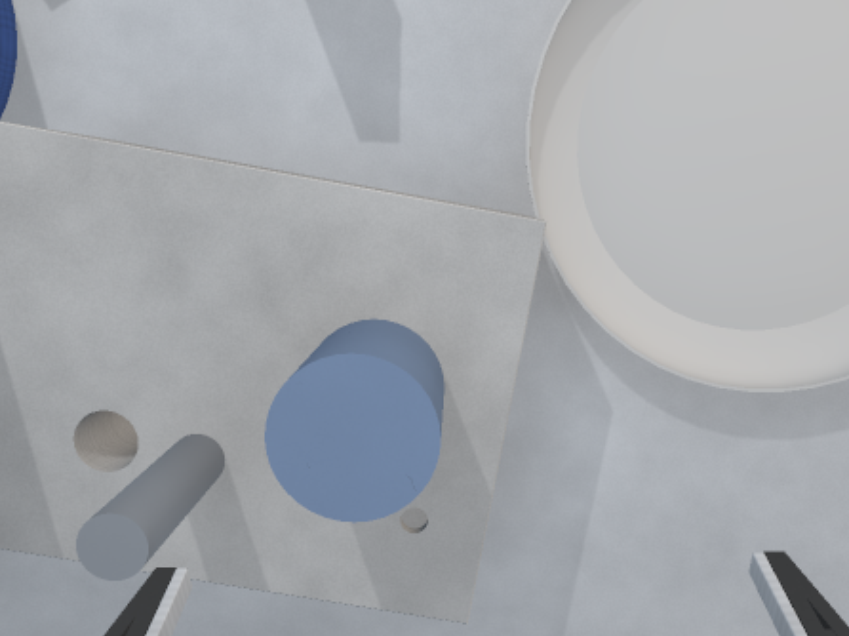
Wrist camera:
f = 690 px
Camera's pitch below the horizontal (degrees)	79
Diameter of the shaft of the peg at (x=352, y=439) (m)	0.043
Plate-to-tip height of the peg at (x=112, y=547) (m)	0.055
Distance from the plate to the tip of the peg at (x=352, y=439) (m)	0.046
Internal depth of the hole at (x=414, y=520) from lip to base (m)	0.004
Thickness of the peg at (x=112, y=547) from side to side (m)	0.017
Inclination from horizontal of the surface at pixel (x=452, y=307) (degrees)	0
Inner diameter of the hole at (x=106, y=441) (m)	0.020
